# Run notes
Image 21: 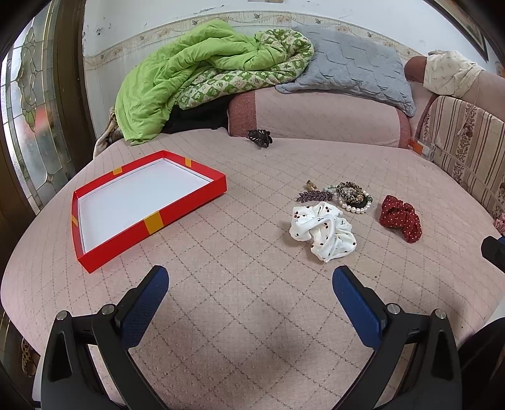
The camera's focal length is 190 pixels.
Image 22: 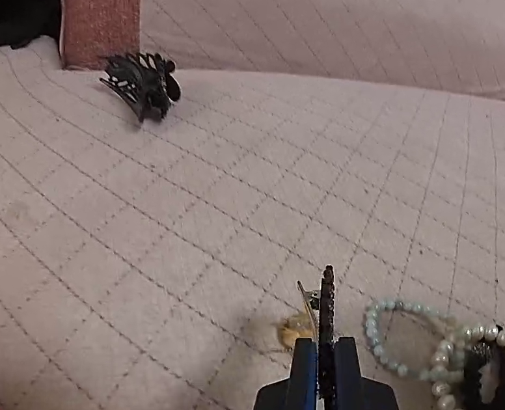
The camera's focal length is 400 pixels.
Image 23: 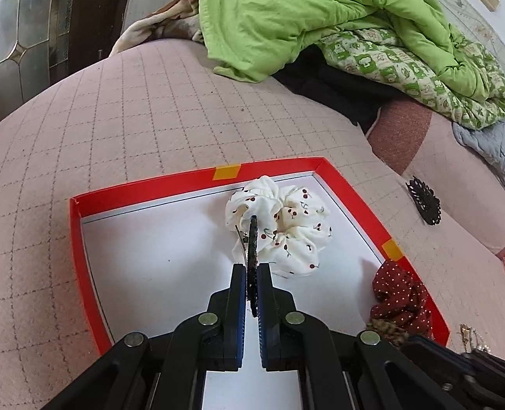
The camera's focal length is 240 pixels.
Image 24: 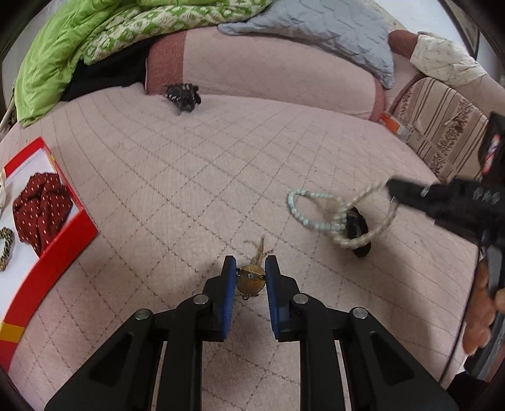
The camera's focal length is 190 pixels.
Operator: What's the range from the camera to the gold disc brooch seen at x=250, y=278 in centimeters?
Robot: approx. 12.1 cm
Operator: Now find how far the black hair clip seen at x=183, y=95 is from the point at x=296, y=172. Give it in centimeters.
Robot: approx. 23.2 cm
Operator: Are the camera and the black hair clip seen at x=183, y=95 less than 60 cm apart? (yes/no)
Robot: yes
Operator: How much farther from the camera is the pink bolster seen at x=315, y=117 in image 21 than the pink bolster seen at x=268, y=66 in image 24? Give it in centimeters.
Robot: 22.3 cm
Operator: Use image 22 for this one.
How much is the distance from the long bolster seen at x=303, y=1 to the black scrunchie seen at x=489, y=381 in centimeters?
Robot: approx. 44.1 cm
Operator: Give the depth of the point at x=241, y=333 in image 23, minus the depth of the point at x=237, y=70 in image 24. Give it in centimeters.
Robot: -30.4 cm
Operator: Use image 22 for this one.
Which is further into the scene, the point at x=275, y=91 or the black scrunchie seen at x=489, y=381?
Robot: the point at x=275, y=91
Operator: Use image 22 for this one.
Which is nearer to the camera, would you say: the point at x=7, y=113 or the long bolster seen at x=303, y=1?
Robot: the point at x=7, y=113
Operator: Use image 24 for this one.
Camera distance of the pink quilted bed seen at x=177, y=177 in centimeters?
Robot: approx. 18.9 cm
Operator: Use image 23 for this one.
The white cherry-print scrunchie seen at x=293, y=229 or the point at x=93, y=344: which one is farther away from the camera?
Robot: the white cherry-print scrunchie seen at x=293, y=229
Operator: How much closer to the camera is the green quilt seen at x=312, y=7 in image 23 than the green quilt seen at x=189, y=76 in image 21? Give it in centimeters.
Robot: 28.5 cm
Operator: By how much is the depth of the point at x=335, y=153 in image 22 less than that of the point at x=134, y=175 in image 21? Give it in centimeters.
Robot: 6.9 cm
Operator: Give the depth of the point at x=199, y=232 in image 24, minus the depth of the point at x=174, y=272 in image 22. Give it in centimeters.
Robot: -5.6 cm
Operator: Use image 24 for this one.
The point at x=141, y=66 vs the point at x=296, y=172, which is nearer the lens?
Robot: the point at x=296, y=172
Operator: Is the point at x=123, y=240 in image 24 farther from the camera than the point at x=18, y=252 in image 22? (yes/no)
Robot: no
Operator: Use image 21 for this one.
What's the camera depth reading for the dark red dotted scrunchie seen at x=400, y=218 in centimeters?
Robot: approx. 23.5 cm
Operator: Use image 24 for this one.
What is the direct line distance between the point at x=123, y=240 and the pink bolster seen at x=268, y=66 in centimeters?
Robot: approx. 48.6 cm
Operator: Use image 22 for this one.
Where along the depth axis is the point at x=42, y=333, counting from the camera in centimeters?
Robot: approx. 17.0 cm
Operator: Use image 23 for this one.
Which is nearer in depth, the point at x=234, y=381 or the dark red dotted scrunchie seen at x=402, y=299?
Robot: the point at x=234, y=381
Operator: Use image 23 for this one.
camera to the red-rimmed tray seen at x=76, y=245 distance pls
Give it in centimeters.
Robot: approx. 11.2 cm
